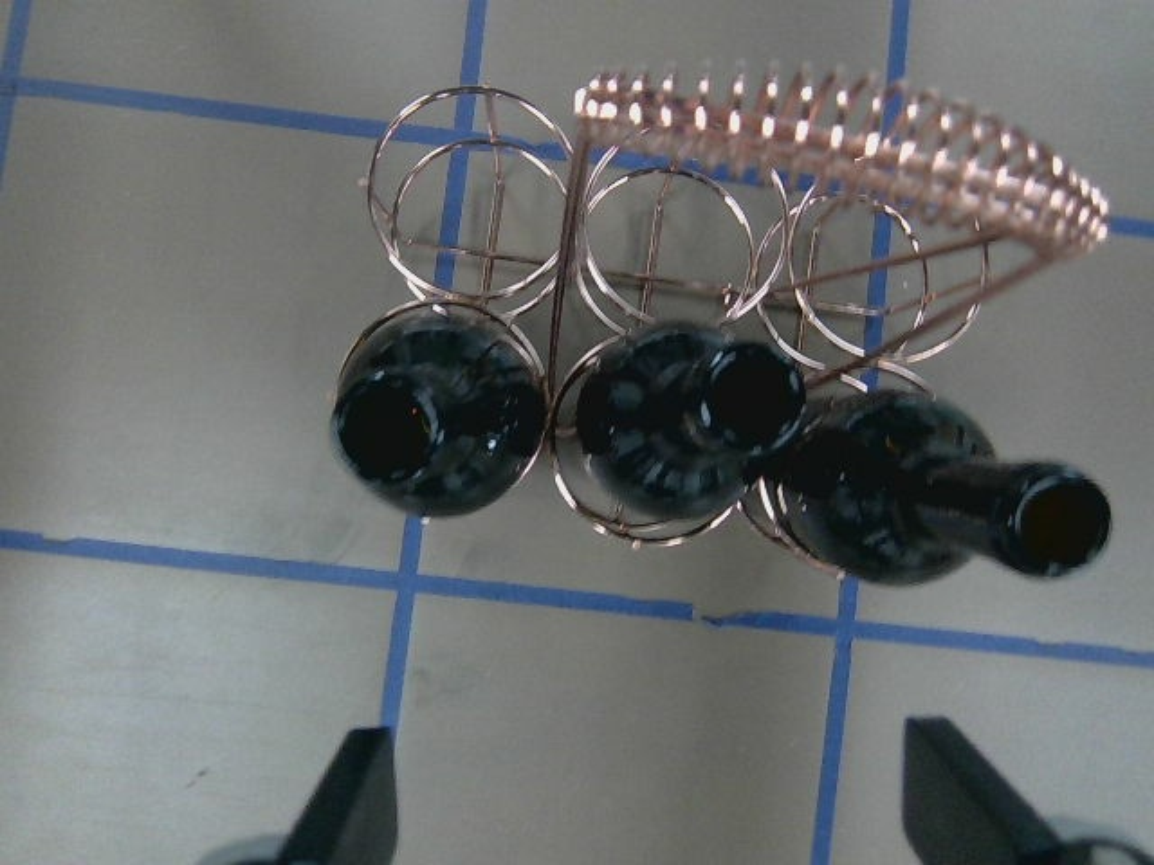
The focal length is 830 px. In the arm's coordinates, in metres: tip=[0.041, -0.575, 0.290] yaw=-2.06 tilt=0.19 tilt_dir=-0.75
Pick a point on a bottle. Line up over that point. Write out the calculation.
Bottle: at (439, 413)
Going straight down, the gripper lands at: (581, 589)
Gap right in the picture: about -0.042 m
Gap up in the picture: about 0.067 m
Picture right, in the arm's axes = (cos(yaw), sin(yaw)) = (cos(-2.06), sin(-2.06)) = (-0.470, -0.883)
Picture up, in the arm's axes = (-sin(yaw), cos(yaw)) = (0.883, -0.470)
Move = gap right * picture right + gap up * picture up = -0.042 * (-0.470, -0.883) + 0.067 * (0.883, -0.470) = (0.079, 0.006) m
Target = tip + move = (0.041, -0.575) + (0.079, 0.006) = (0.120, -0.569) m
Length of the move = sqrt(0.079^2 + 0.006^2) = 0.079 m
Already lined up (within 0.02 m)? 0.079 >= 0.02, so no
